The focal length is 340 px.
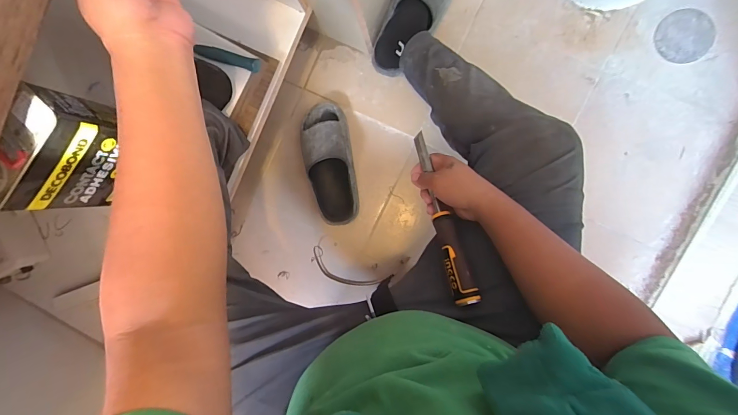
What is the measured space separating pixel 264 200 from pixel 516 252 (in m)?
0.63

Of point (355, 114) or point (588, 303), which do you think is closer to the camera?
point (588, 303)

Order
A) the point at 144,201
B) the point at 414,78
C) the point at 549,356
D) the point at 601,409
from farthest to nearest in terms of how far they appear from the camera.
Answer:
1. the point at 414,78
2. the point at 144,201
3. the point at 549,356
4. the point at 601,409

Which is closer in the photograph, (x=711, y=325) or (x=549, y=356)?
(x=549, y=356)

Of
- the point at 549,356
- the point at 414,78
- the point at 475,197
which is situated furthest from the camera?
the point at 414,78

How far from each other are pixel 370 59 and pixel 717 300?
2.873 feet

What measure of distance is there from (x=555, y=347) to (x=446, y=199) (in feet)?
0.82

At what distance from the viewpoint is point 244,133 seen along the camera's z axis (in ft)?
2.24

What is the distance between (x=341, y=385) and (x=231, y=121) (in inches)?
20.23

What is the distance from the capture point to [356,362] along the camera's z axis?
35.9cm

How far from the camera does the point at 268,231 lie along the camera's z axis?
2.835 feet

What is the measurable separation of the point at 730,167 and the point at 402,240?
2.192 ft

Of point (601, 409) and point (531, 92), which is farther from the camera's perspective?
point (531, 92)

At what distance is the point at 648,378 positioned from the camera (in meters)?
0.28

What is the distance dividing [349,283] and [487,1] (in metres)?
0.72

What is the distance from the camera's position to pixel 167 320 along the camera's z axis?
0.27 metres

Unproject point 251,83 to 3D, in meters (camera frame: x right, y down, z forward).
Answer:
(-0.229, -0.243, 0.667)

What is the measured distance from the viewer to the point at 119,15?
10.89 inches

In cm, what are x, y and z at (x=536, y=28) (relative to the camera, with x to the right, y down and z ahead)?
(37.3, -39.8, 75.8)

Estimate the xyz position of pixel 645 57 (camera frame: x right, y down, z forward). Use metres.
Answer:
(0.593, -0.321, 0.729)

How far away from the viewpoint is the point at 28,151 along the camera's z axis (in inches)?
17.68

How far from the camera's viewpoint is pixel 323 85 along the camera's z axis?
832mm

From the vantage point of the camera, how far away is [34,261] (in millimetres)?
763
